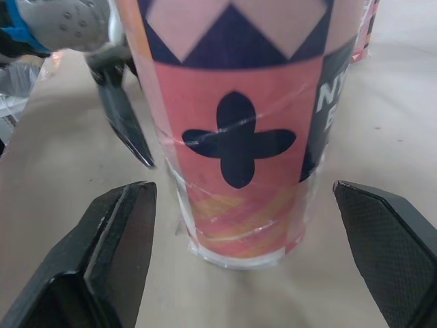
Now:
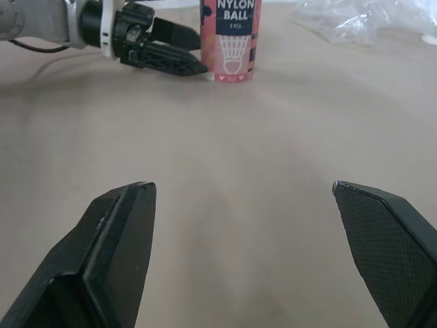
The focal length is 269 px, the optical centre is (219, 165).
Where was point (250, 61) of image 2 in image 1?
[368, 33]
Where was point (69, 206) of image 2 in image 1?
[186, 241]
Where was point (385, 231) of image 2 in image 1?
on the gripper
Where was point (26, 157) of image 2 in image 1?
[125, 176]
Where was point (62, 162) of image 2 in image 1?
[165, 181]
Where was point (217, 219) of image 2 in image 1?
hidden
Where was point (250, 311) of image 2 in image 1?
out of view
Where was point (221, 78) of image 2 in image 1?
hidden
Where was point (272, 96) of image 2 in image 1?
[399, 75]
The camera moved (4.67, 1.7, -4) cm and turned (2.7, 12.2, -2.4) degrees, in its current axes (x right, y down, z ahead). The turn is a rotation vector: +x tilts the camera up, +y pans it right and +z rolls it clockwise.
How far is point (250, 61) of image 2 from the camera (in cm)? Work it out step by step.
Same point in image 1: (368, 33)
Lens distortion: small
Corrected for the turn = (368, 33) rotated by (-2.7, -12.2, 2.4) degrees = (302, 64)
Parallax in x = 302 - 250 = 52 px
Pixels from centre = 302 - 219 = 83 px
Depth = (focal length · move right - pixels from centre · move ahead) / parallax = (269 · 4.67 - 83 · (-4)) / 52 = (1256.23 - (-332)) / 52 = 1588.23 / 52 = 30.5 cm
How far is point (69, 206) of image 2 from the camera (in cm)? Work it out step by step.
Same point in image 1: (186, 241)
Lens distortion: small
Corrected for the turn = (186, 241) rotated by (-2.7, -12.2, 2.4) degrees = (121, 257)
Parallax in x = 121 - 69 = 52 px
Pixels from centre = 121 - 219 = -98 px
Depth = (focal length · move right - pixels from centre · move ahead) / parallax = (269 · 4.67 - (-98) · (-4)) / 52 = (1256.23 - 392) / 52 = 864.23 / 52 = 16.6 cm
